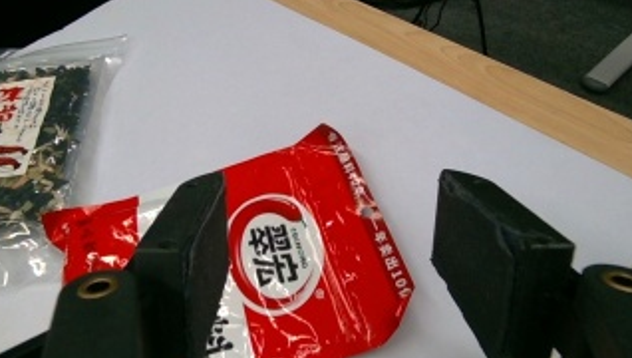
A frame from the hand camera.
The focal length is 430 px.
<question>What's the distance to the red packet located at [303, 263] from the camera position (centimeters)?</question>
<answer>27.1 centimeters</answer>
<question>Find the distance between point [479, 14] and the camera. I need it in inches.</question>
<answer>59.0 inches</answer>
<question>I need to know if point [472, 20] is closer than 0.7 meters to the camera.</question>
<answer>no</answer>
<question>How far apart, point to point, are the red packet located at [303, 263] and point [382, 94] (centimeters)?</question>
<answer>16.9 centimeters</answer>
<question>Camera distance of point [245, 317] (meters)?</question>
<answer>0.261 meters</answer>
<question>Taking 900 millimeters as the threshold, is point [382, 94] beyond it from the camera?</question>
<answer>no</answer>
